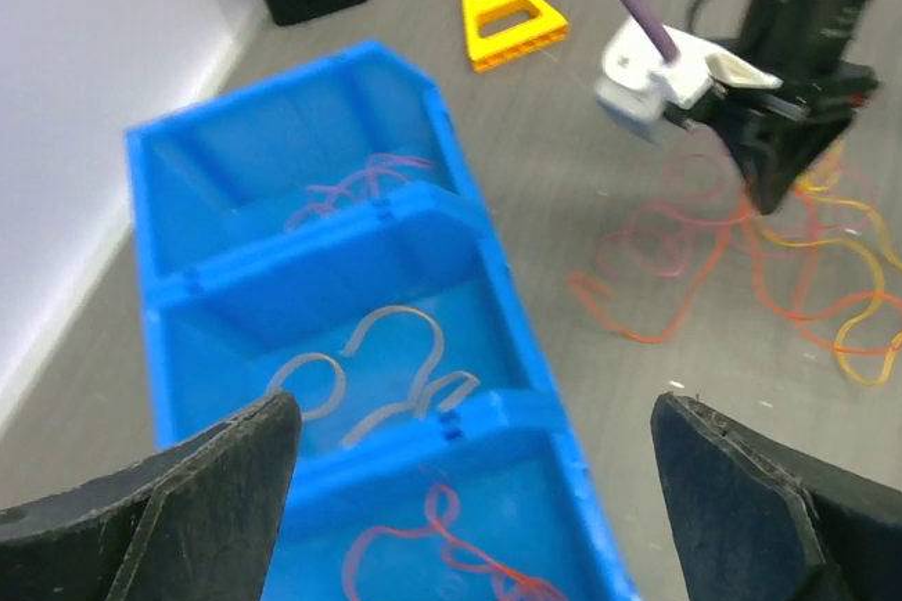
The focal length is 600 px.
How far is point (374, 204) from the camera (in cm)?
39.6
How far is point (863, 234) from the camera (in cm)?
45.9
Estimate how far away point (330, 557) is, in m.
0.422
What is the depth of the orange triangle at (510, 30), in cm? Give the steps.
True size ≈ 9.6 cm
Edges: (466, 35), (567, 24)
Apparent size = sqrt((567 - 466)^2 + (35 - 24)^2) = 102 px
Distance = focal length * true size / apparent size = 600 * 9.6 / 102 = 56.5 cm
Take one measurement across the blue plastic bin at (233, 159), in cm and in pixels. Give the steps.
True size ≈ 24.2 cm
Edges: (134, 198), (448, 116)
Apparent size = sqrt((448 - 134)^2 + (198 - 116)^2) = 325 px
